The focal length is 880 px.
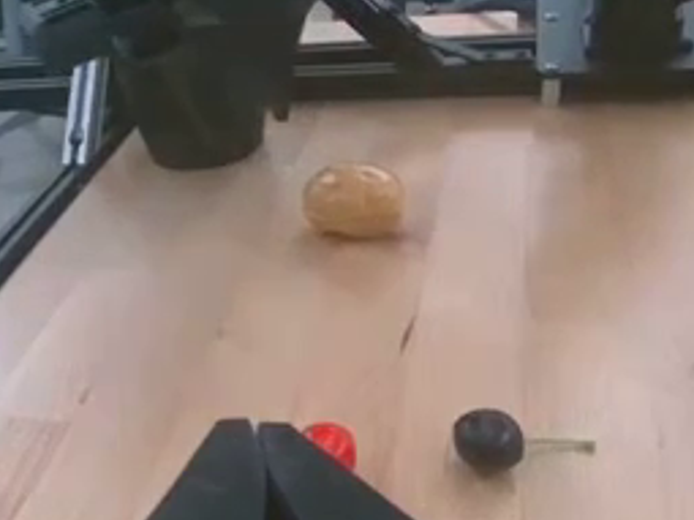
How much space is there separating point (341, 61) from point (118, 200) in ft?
0.721

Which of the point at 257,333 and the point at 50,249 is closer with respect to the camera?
the point at 257,333

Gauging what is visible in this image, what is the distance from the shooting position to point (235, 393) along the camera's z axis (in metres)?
0.394

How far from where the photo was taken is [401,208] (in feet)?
1.640

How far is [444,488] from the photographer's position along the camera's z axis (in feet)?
1.111

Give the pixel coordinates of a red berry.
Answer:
(325,445)

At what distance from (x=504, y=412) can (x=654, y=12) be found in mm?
378

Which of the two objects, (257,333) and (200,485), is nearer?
(200,485)

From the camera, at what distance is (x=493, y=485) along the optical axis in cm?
34.0

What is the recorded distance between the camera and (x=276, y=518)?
0.275 ft

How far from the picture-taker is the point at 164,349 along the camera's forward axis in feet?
1.392

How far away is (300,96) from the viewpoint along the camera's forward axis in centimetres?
69.5

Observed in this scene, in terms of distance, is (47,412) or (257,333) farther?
(257,333)

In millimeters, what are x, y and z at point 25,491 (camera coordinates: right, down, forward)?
(-133, 96, 342)

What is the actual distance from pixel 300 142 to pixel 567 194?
192 mm

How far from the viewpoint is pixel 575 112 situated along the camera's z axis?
63.8 centimetres

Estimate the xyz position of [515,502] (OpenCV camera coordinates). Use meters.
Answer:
(0.060, 0.089, 0.332)

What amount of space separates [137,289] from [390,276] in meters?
0.138
